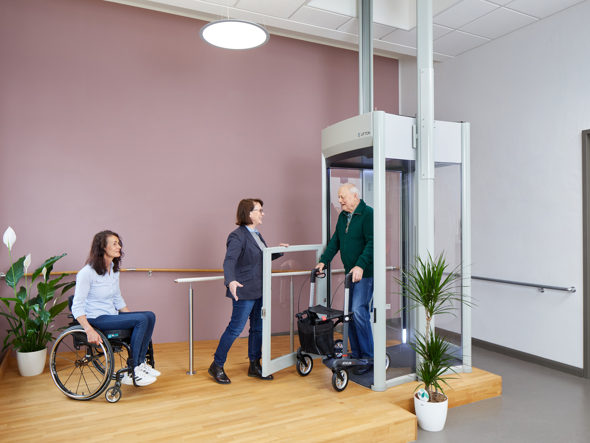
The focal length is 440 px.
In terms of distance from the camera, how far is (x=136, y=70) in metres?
4.37

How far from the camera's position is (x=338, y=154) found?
3594mm

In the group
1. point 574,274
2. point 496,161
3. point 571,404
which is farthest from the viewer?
point 496,161

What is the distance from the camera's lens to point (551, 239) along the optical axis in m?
4.14

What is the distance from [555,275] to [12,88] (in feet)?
17.2

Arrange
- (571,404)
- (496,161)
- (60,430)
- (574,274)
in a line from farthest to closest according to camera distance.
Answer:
(496,161) → (574,274) → (571,404) → (60,430)

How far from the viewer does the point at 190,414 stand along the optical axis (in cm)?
278

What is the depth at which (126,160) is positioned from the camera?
14.2 feet

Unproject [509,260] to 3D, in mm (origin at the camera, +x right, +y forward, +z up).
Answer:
(2227, 4547, -408)

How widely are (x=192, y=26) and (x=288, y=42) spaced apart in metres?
1.10

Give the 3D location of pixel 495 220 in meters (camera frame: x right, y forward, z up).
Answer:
(2.16, 4.71, 0.01)

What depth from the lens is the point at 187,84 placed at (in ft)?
15.0

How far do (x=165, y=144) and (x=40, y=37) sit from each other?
1.43 meters

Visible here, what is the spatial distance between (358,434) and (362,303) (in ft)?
3.47

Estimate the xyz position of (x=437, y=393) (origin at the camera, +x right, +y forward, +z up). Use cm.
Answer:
(96, 295, -116)

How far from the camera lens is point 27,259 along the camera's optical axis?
3546 mm

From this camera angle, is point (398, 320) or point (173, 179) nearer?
point (398, 320)

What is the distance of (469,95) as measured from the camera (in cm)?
502

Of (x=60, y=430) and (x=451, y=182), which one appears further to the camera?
(x=451, y=182)

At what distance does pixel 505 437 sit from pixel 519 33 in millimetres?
3772

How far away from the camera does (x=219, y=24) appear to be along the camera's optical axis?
3.19 m

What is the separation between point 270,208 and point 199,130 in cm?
114
